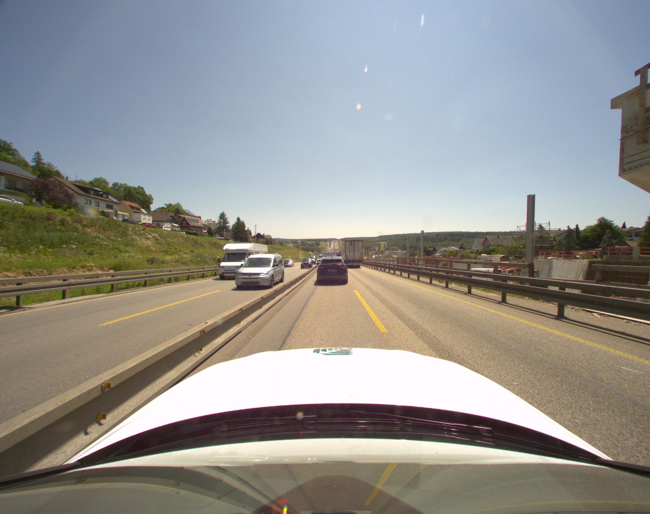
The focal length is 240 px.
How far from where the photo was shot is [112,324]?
572 centimetres

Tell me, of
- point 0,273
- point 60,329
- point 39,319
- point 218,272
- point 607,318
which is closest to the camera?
point 60,329

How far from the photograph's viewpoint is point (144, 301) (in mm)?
8832

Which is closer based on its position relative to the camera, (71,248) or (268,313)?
(268,313)

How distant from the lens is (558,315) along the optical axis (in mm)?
6147

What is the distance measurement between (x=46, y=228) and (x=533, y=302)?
40.8 metres

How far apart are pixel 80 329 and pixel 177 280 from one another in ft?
37.9

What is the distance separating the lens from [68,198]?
1995 inches

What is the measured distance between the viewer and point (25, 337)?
4.73m

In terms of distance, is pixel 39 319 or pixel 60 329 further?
pixel 39 319

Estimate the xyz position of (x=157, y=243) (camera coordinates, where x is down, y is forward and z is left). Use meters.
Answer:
(-2.20, 46.11, 32.53)

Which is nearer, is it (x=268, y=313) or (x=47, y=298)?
(x=268, y=313)

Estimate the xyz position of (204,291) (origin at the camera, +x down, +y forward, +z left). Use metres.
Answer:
(1.64, 11.16, 5.76)

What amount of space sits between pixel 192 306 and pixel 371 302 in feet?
19.0

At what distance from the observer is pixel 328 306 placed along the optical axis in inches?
298

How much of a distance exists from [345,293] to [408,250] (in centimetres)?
2425

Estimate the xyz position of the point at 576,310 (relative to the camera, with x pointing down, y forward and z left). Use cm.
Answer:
(146, 655, -666)

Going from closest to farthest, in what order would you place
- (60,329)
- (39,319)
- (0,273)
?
(60,329) < (39,319) < (0,273)

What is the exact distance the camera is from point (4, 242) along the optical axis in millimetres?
20462

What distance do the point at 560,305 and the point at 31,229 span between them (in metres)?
39.9

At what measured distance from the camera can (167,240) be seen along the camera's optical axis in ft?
168

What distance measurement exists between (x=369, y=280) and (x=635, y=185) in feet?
38.1

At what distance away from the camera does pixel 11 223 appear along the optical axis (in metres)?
23.4
